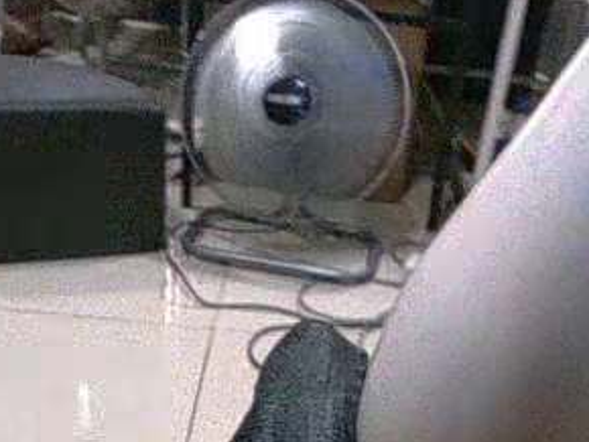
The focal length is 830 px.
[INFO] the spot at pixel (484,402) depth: 6.1 centimeters
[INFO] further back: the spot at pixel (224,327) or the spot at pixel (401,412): the spot at pixel (224,327)
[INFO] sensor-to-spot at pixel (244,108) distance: 146.1 centimeters
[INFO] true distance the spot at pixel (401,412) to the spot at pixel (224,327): 125.9 centimeters
